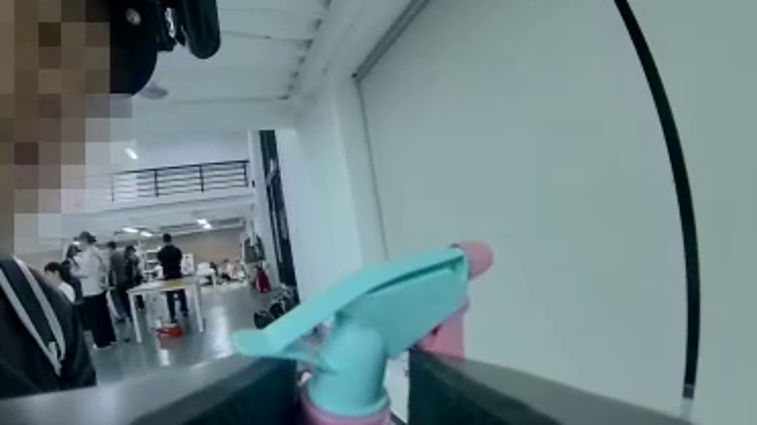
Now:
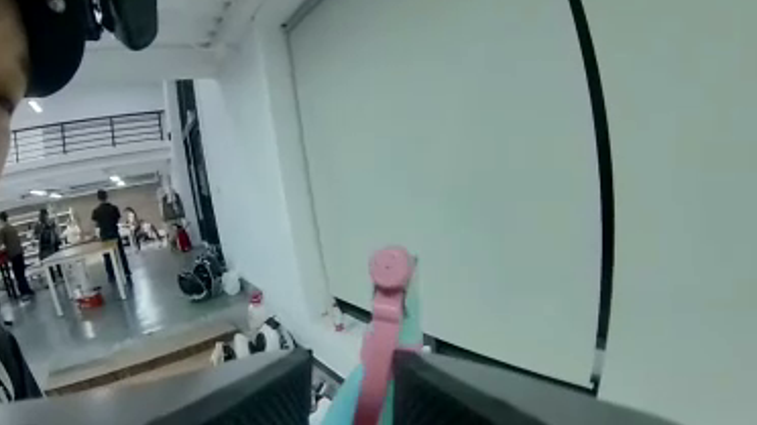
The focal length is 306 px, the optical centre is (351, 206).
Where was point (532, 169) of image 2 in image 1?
[605, 198]
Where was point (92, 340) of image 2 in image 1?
[166, 367]
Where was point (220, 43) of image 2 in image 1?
[297, 95]
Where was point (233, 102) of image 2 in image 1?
[310, 149]
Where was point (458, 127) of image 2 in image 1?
[526, 159]
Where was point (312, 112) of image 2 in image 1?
[383, 156]
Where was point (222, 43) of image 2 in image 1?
[299, 95]
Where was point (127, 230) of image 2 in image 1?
[210, 270]
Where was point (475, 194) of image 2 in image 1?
[547, 229]
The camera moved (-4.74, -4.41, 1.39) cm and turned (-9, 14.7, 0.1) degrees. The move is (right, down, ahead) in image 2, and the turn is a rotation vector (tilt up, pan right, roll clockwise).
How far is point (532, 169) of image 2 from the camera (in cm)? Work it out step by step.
Match in image 1: (605, 198)
Lens distortion: too large to triangulate
Estimated depth ≈ 97.8 cm
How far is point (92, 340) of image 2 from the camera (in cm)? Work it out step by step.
Match in image 1: (166, 367)
Lens distortion: too large to triangulate
Estimated depth ≈ 248.9 cm
